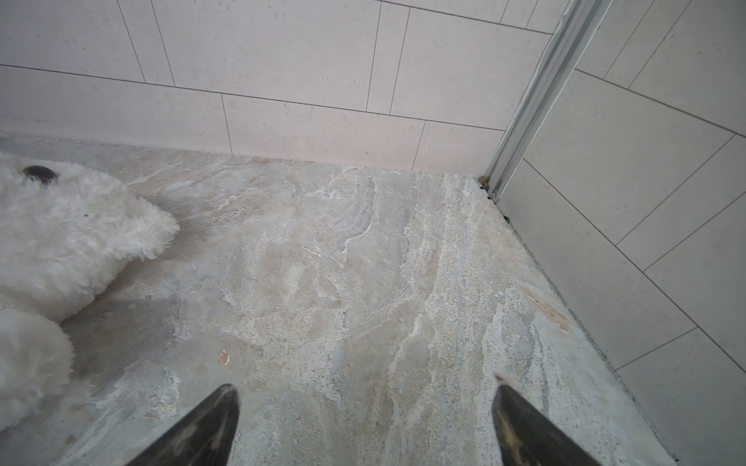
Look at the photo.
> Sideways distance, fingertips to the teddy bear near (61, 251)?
left by 199 millimeters
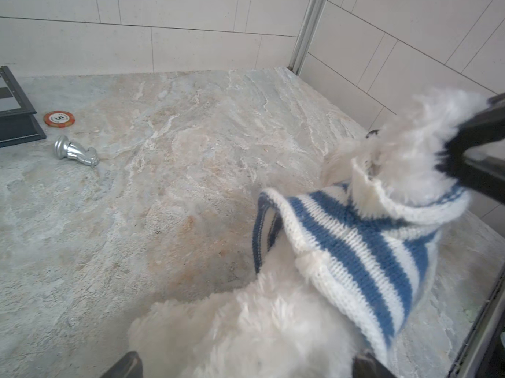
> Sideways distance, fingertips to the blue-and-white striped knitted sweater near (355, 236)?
right by 49 millimeters
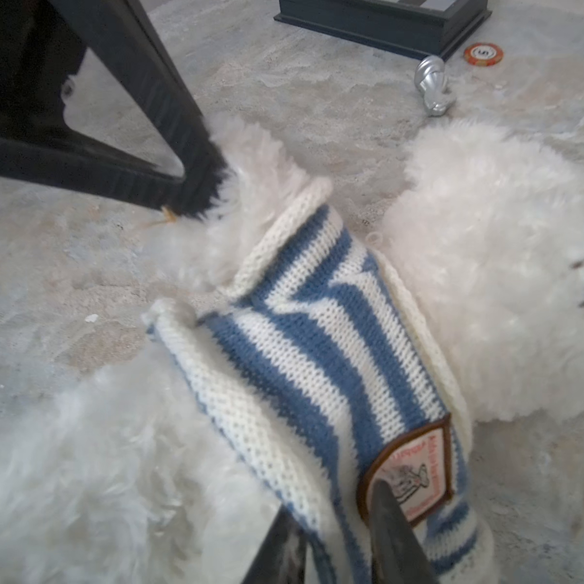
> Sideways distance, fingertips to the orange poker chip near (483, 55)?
right by 168 millimeters
